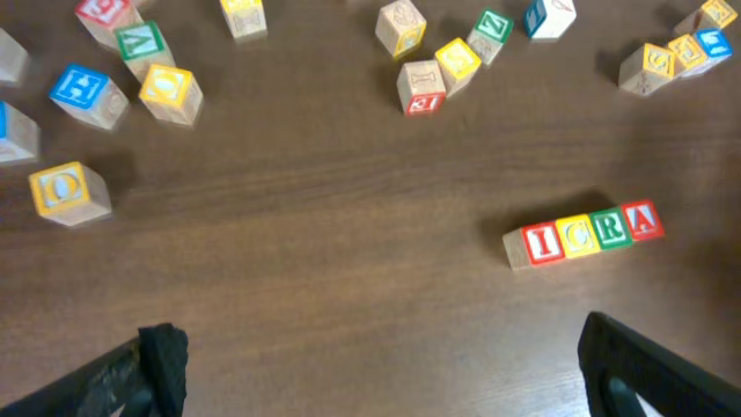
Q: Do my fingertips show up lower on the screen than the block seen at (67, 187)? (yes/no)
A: yes
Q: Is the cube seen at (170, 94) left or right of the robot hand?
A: left
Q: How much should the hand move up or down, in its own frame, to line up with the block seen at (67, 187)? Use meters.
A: down: 0.02 meters
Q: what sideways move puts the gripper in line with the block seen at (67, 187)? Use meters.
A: left: 0.20 meters
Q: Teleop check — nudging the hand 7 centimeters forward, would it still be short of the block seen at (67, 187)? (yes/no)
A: yes
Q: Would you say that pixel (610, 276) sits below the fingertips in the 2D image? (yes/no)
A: no
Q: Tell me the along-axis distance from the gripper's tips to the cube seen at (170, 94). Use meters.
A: 0.21 meters
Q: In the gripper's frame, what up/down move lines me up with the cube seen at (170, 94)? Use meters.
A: up: 0.03 meters
